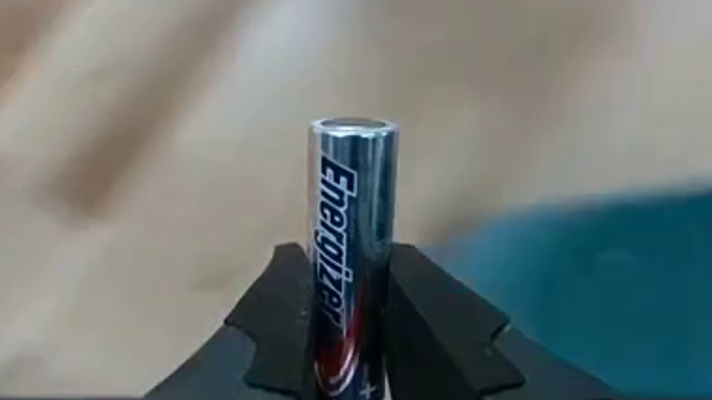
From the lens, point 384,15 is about 20.9 centimetres away.
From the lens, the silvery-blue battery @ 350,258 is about 9.3 centimetres away.
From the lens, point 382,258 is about 9.5 centimetres away.
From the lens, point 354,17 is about 20.5 centimetres away.
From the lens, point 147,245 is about 18.8 centimetres away.
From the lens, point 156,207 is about 18.8 centimetres away.
